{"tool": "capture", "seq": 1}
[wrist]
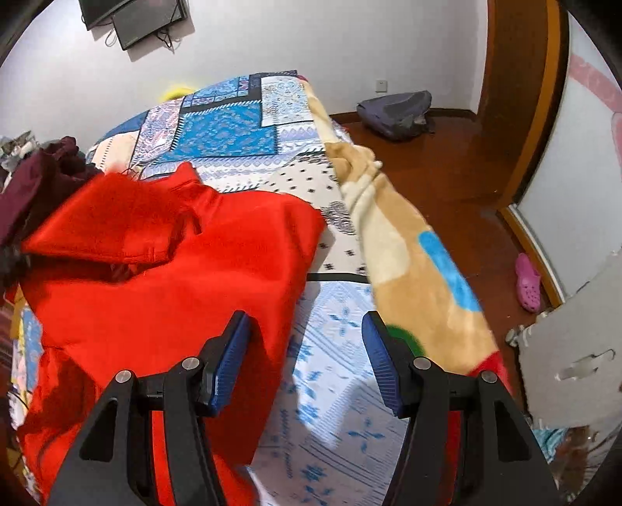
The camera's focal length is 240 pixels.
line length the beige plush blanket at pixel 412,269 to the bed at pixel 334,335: 9.8 centimetres
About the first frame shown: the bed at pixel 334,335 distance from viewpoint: 14.1 centimetres
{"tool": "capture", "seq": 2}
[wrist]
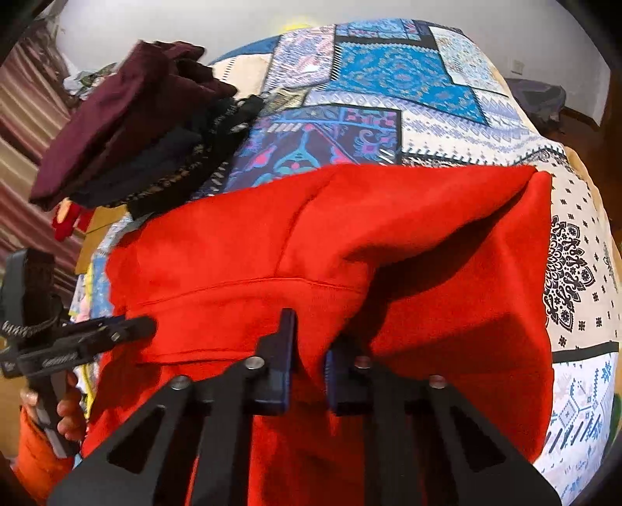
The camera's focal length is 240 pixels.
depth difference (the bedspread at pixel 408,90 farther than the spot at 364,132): 4.7 centimetres
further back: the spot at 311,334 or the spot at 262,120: the spot at 262,120
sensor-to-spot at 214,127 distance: 29.9 centimetres
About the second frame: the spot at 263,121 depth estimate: 28.5 centimetres
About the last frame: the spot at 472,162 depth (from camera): 19.6 centimetres
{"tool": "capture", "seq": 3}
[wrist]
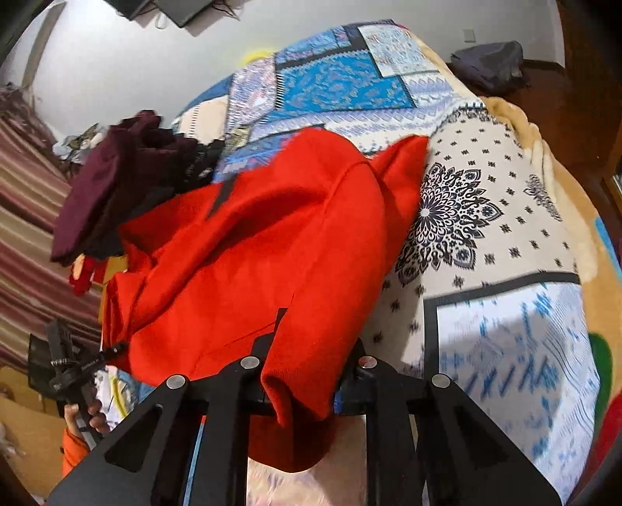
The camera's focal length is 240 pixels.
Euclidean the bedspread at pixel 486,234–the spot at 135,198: 39.7 centimetres
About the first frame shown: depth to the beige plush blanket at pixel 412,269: 19.2 centimetres
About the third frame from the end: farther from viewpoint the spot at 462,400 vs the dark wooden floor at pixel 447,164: the dark wooden floor at pixel 447,164
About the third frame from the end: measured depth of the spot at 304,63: 104.6 centimetres
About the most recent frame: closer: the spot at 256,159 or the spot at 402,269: the spot at 402,269
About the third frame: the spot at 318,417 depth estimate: 7.0 centimetres
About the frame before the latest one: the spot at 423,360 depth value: 10.4 centimetres
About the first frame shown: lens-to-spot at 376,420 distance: 10.6 centimetres
